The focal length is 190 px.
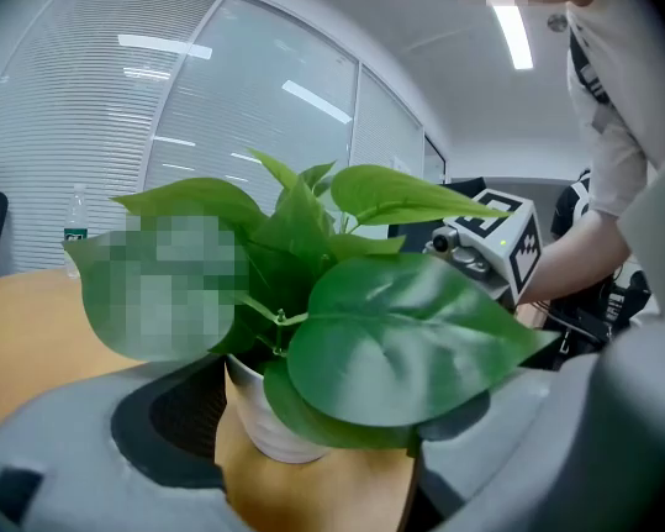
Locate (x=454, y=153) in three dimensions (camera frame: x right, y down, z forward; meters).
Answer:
(2.088, -1.848, 2.578)

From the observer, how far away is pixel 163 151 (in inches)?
19.92

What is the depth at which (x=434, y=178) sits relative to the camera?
2342mm

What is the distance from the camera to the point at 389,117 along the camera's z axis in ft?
4.620

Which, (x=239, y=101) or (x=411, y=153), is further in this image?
(x=411, y=153)

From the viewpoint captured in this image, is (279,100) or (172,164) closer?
(172,164)

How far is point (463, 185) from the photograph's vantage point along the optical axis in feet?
2.148

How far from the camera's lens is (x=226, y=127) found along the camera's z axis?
25.64 inches

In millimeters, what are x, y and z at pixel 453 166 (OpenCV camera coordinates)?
(2023, -1616, 2600)

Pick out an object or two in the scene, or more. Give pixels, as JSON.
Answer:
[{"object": "pot", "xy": [268, 423]}]

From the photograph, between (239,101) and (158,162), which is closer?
(158,162)

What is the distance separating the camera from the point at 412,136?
171.0 cm

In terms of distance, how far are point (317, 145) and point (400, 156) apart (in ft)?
3.262

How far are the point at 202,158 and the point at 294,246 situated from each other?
872 millimetres

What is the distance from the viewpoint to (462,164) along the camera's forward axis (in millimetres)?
2518

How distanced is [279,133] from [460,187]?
2.955 ft

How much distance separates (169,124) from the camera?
48.6 cm
